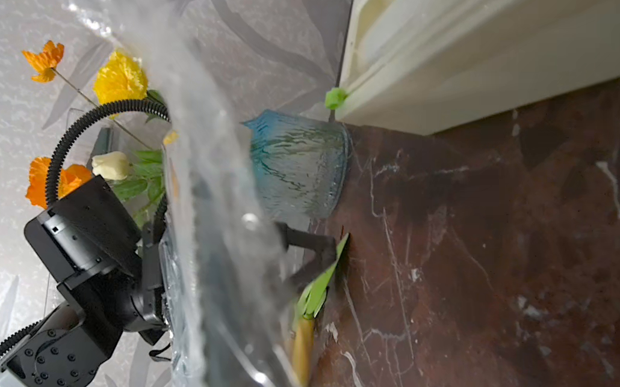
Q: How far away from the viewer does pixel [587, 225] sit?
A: 0.185 m.
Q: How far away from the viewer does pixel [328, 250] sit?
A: 0.275 m.
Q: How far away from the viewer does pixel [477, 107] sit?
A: 0.249 m.
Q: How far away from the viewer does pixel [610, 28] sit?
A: 0.148 m.
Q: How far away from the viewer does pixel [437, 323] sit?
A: 0.273 m.
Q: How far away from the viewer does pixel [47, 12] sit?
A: 0.615 m.
